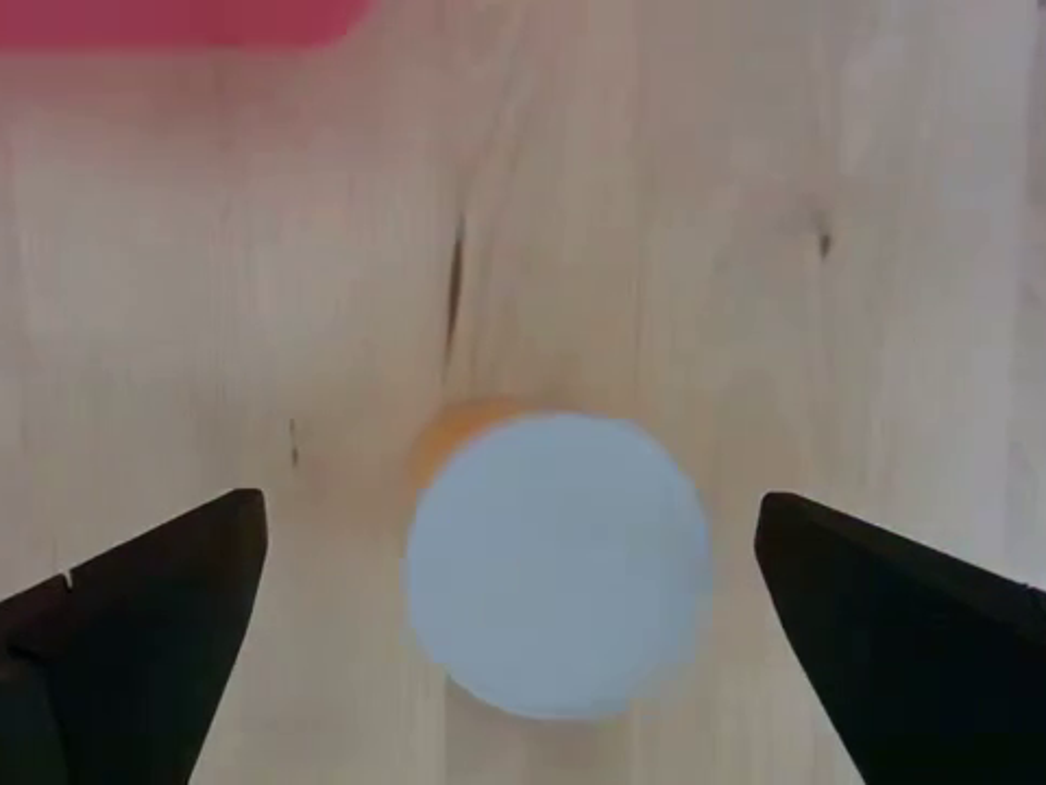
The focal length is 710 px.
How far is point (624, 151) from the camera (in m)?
0.163
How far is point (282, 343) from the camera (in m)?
0.159
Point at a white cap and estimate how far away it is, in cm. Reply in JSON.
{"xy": [558, 559], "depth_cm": 10.2}
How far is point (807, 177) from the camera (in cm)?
16.6
